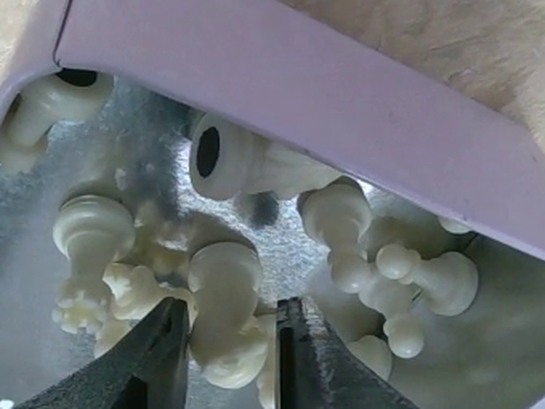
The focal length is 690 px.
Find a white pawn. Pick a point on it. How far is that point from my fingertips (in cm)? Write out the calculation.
Where the fingertips would meet: pixel (241, 312), depth ~ 14.8 cm
White pawn: pixel (95, 225), depth ~ 14.7 cm
Ahead = object depth - fingertip depth = 14.7 - 14.8 = -0.1 cm
Right of the fingertips ~ -3.1 cm
Down from the fingertips ~ -1.9 cm
Distance = sqrt(ahead**2 + right**2 + down**2) = sqrt((-0.1)**2 + (-3.1)**2 + (-1.9)**2) = 3.6 cm
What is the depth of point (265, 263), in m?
0.17
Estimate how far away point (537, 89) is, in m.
0.15
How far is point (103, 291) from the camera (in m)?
0.14
